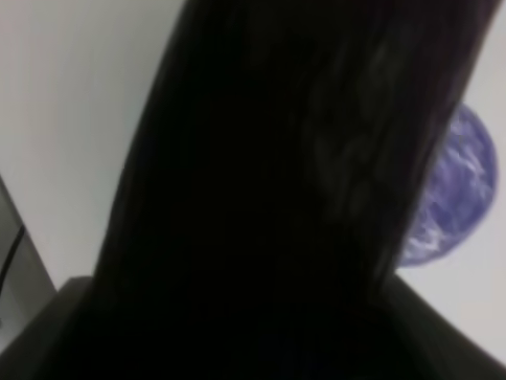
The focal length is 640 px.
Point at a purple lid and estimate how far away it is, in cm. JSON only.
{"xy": [458, 181], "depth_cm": 21.7}
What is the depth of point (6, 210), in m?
0.509
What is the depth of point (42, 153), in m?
0.316
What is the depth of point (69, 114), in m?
0.313
